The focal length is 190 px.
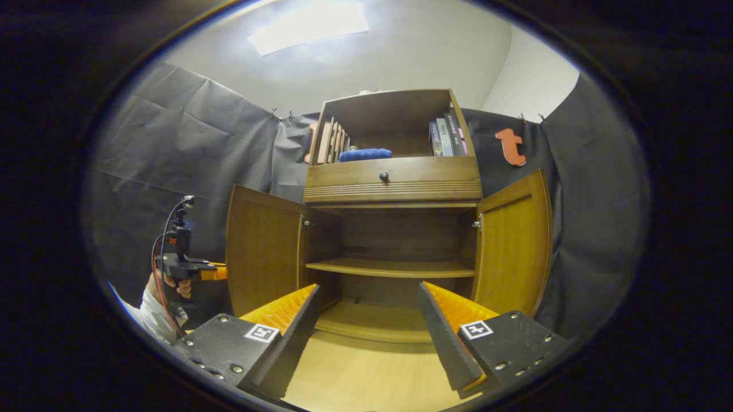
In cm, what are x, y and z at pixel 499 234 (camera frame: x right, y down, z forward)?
(30.3, 6.1, 33.8)

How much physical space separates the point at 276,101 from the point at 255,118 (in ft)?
5.921

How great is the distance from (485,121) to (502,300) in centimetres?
125.4

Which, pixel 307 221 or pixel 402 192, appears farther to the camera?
pixel 307 221

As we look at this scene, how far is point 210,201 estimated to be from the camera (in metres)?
0.581

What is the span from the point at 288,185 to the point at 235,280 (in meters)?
0.822

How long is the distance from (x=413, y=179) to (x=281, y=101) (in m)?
2.759

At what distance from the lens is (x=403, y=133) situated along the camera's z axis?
1.048 m

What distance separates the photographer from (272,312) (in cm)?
9.1

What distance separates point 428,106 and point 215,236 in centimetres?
123.8

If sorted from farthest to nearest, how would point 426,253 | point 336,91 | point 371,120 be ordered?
point 336,91, point 371,120, point 426,253

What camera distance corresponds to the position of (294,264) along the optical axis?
0.559 meters

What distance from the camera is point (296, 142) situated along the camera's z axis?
1138 millimetres

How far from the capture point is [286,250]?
1.730 ft

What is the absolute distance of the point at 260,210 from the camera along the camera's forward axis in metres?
0.434

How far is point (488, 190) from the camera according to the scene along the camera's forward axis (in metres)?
0.876

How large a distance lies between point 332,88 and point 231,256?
2704mm

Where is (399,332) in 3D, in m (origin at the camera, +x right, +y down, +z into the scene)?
(0.118, 0.504, 0.524)

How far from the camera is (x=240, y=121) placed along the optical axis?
0.769m

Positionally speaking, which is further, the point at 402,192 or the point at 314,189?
the point at 314,189

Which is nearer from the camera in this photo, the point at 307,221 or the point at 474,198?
the point at 474,198

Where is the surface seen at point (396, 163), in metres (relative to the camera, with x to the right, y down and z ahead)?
(0.096, -0.173, 0.574)

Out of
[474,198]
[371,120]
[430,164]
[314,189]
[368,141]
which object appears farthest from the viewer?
[368,141]
